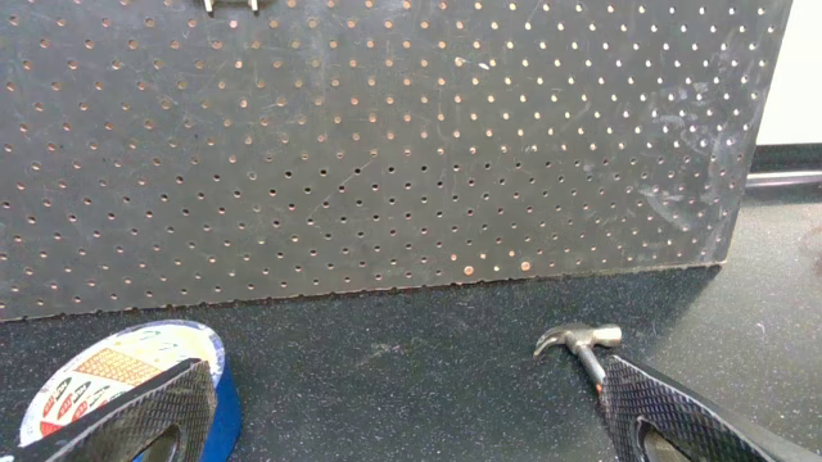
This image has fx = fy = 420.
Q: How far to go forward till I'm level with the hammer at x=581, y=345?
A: 0.150 metres
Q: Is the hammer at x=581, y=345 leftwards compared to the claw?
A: No
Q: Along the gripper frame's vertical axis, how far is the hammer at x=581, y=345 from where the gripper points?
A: 0.133 metres down
